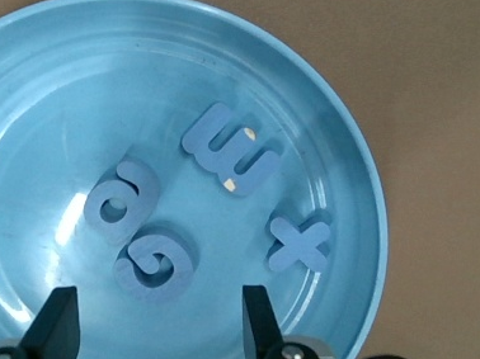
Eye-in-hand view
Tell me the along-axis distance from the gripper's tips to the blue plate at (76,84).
roughly 4.2cm

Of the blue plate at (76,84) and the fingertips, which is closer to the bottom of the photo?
the fingertips

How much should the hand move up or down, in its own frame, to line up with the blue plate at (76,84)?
up by 7.4cm

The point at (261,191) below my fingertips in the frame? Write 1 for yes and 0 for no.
0

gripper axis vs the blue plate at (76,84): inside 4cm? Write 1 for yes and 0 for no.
0

